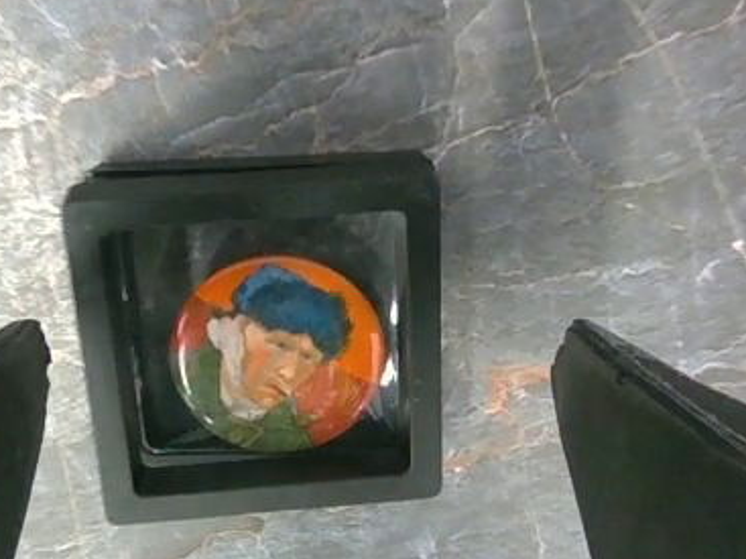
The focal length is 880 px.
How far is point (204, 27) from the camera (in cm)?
17.2
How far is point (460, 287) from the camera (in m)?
0.187
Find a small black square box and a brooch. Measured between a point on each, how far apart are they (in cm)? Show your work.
Small black square box: pixel (92, 358), depth ~ 17.1 cm
Brooch: pixel (279, 352), depth ~ 17.7 cm
Offset across the image ~ 3.6 cm
Depth offset = 17.7 - 17.1 = 0.6 cm
Straight-line distance = sqrt(offset across the image**2 + depth offset**2) = sqrt(3.6**2 + 0.6**2) = 3.6 cm
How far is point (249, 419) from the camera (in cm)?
18.2
